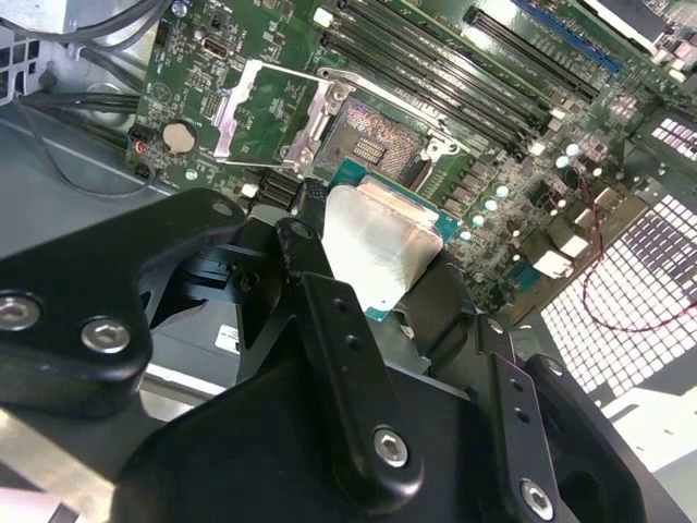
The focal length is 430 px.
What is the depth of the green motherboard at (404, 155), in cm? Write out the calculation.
True span ≈ 32.6 cm
Opposite edges: (149, 155), (657, 155)
Span in the image = 657 - 149 = 508 px
Depth = focal length · true span / span in the image = 430 · 32.6 / 508 = 27.6 cm
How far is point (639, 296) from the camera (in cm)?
24.7
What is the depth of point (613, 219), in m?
0.284
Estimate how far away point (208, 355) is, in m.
0.218
